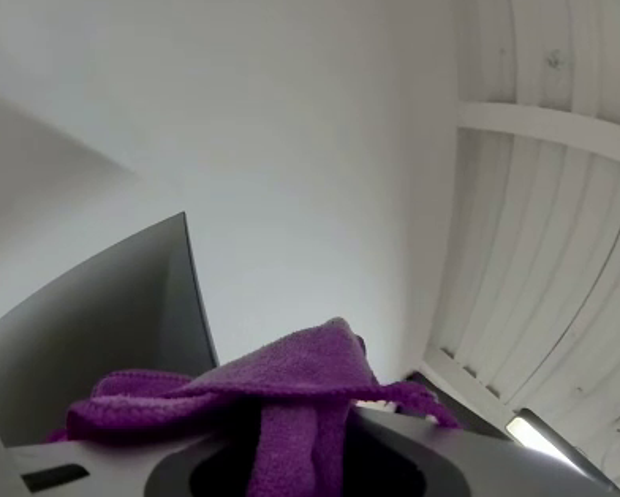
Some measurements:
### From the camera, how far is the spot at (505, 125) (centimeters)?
75.6cm

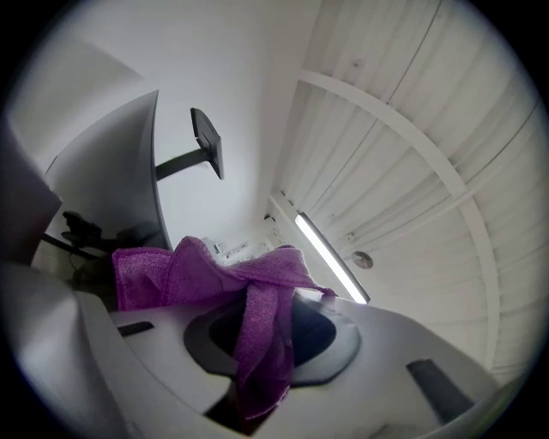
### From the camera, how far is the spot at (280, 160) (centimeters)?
162.2cm

